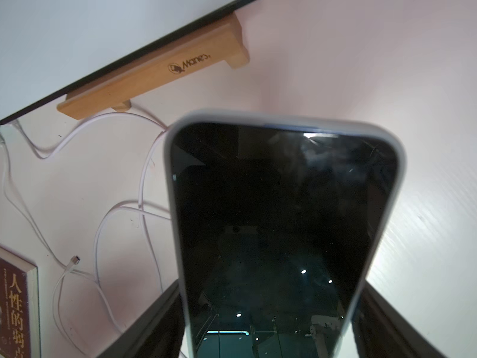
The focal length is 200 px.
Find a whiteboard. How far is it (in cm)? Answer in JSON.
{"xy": [49, 41], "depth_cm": 15.7}
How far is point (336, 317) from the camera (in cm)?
9.1
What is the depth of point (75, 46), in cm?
16.3
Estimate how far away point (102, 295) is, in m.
0.308
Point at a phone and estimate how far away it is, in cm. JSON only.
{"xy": [248, 163], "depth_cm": 6.4}
